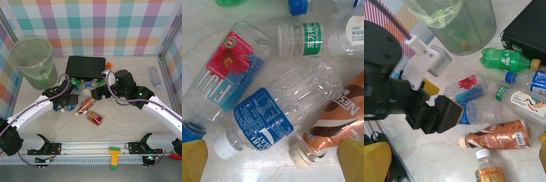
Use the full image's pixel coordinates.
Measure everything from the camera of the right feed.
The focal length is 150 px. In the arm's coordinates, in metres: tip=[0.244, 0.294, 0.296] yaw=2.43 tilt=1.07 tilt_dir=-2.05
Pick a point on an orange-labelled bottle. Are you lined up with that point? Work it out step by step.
Orange-labelled bottle: at (488, 174)
Going straight down, the gripper lands at: (517, 175)
Error right in the picture: about -0.047 m
Error up in the picture: about 0.002 m
Picture right, in the arm's axes = (cos(yaw), sin(yaw)) = (cos(2.43), sin(2.43)) = (-0.757, 0.653)
Picture up, in the arm's axes = (-sin(yaw), cos(yaw)) = (-0.653, -0.757)
Move = error right * picture right + error up * picture up = -0.047 * (-0.757, 0.653) + 0.002 * (-0.653, -0.757) = (0.034, -0.032) m
Target = tip + move = (0.244, 0.294) + (0.034, -0.032) = (0.278, 0.262) m
Distance to move = sqrt(0.034^2 + (-0.032)^2) = 0.047 m
Lined up (within 0.02 m)? 0.047 >= 0.02, so no
